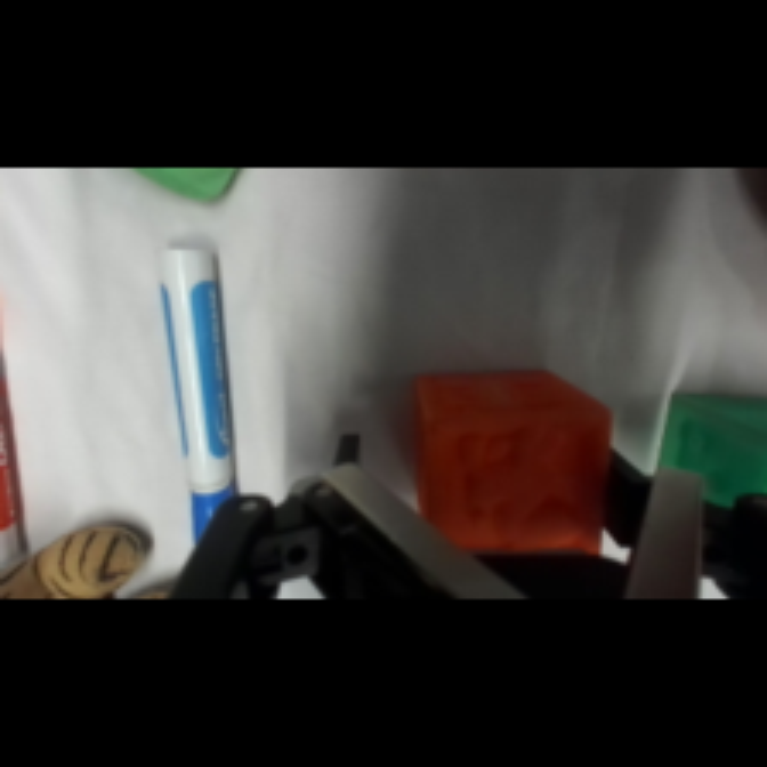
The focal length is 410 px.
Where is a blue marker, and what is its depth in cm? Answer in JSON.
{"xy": [190, 279], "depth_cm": 14.7}
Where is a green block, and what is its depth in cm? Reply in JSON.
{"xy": [724, 439], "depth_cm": 15.1}
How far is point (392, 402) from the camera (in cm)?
17.2
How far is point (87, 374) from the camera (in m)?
0.17
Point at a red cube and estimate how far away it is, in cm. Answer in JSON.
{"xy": [508, 460], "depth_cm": 12.0}
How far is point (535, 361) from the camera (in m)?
0.17
